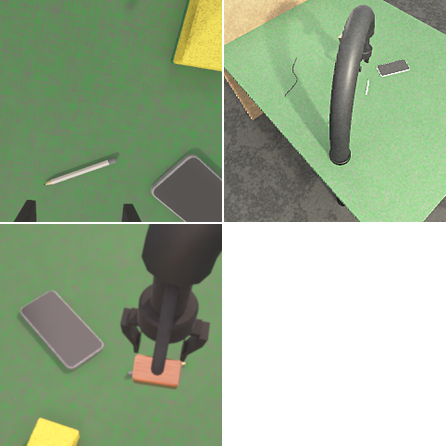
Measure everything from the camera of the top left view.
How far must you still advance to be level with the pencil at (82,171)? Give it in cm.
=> Around 12 cm to go.
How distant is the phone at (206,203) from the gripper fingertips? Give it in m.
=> My estimate: 0.22 m.
